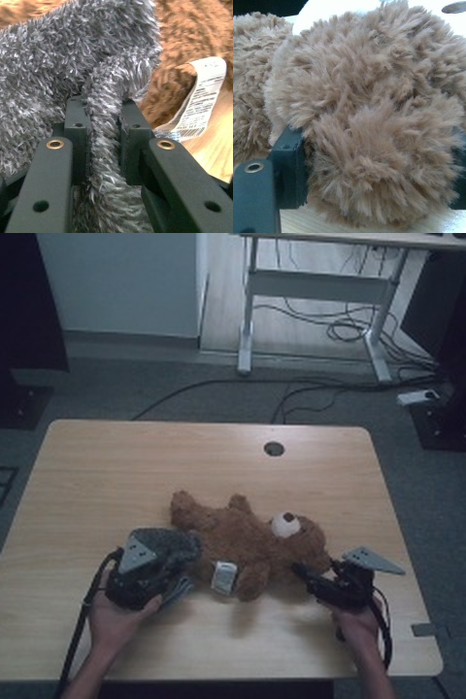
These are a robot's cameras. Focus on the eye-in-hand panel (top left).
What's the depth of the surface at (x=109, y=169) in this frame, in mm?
86 millimeters

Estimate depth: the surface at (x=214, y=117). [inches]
9.4 inches

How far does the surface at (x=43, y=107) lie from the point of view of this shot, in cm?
11.1 centimeters

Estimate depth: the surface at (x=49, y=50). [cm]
10.9 centimeters

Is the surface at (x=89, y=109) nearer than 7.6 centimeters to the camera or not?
nope

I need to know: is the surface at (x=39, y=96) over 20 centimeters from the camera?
nope

